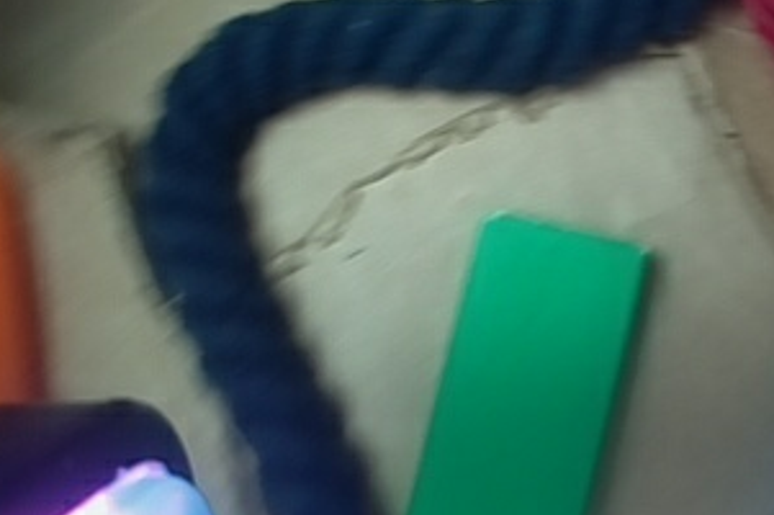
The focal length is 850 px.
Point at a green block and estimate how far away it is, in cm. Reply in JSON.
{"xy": [551, 297], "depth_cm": 14.3}
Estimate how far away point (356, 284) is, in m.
0.163
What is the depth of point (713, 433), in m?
0.152
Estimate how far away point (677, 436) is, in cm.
15.3
